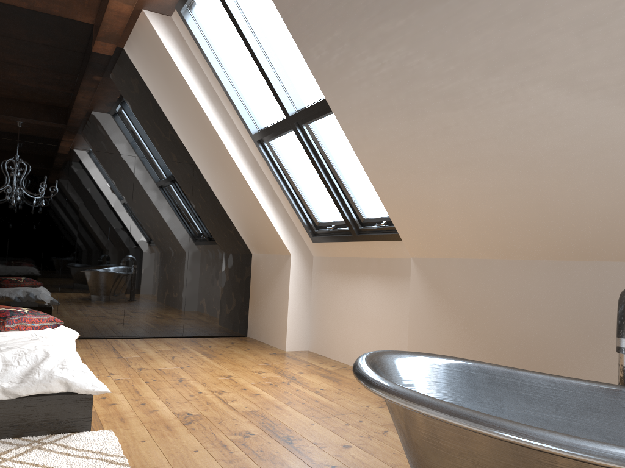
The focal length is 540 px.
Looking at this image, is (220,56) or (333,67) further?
(220,56)

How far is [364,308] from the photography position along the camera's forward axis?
4846 mm

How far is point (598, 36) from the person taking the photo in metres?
2.02

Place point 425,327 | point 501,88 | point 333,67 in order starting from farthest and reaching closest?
point 425,327
point 333,67
point 501,88

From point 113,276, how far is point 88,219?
66 centimetres

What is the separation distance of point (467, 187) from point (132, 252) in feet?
13.5

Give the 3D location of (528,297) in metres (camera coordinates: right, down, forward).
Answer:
(1.18, 0.35, 2.97)

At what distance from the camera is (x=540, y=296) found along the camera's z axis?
2900mm

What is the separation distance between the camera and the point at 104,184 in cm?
583

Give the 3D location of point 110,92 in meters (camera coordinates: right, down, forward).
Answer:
(-2.19, -1.54, 5.88)

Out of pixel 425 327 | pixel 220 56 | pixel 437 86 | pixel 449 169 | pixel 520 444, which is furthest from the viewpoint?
pixel 220 56

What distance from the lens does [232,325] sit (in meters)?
6.47

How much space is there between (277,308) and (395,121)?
317cm

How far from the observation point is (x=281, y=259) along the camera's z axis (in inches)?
230

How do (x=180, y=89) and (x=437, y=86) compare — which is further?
(x=180, y=89)

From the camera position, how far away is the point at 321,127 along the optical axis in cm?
434

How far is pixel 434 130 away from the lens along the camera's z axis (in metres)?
2.97

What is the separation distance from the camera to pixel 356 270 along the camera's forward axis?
4999 millimetres

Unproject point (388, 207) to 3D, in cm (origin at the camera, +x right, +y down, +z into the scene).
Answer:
(53, -18, 375)

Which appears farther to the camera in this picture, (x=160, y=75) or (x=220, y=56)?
(x=160, y=75)

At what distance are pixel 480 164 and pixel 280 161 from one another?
8.84 ft

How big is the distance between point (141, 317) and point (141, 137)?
2.00 metres

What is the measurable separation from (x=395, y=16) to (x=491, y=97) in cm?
64
